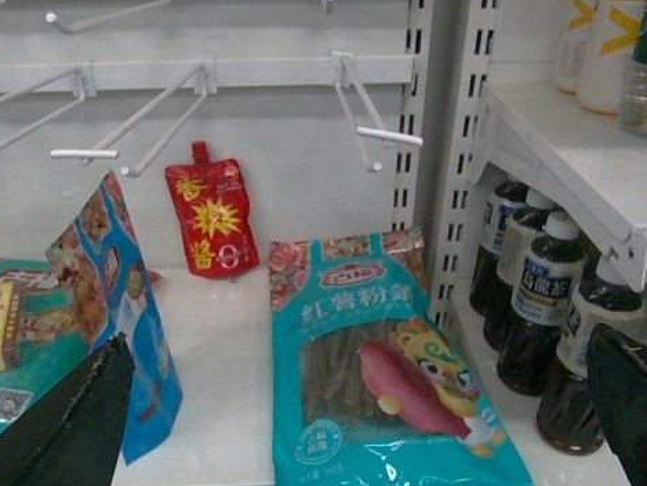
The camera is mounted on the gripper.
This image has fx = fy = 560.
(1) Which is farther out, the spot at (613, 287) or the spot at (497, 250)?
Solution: I'd go with the spot at (497, 250).
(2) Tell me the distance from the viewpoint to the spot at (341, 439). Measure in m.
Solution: 0.453 m.
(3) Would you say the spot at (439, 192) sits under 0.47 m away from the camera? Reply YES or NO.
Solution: NO.
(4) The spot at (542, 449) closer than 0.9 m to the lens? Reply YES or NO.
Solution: YES.
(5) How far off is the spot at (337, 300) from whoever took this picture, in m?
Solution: Approximately 0.609 m.
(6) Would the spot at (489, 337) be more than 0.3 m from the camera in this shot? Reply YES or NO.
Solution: YES.
